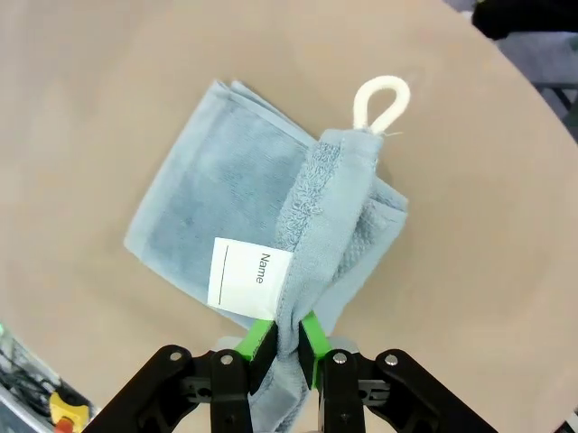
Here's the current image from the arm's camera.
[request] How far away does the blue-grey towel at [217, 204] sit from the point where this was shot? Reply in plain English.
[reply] Close to 263 mm.
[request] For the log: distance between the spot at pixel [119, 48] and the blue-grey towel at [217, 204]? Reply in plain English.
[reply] About 172 mm apart.
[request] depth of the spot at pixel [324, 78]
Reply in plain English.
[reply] 239 mm from the camera.
